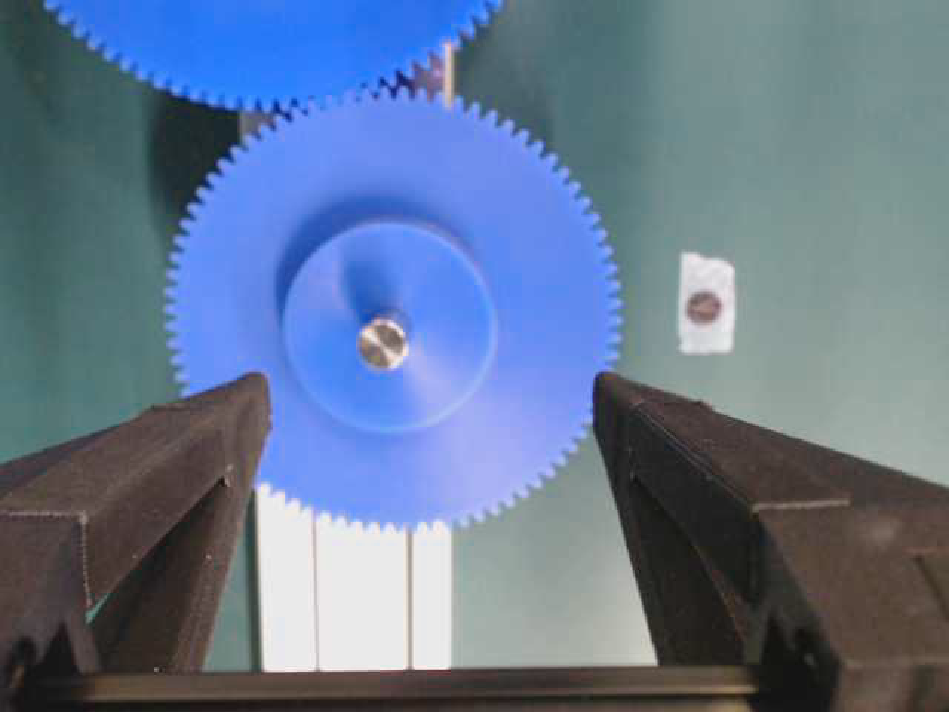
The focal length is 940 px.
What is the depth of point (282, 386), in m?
0.265
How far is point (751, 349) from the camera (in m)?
0.318
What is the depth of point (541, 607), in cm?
34.0
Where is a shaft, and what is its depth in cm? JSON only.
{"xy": [381, 341], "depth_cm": 23.6}
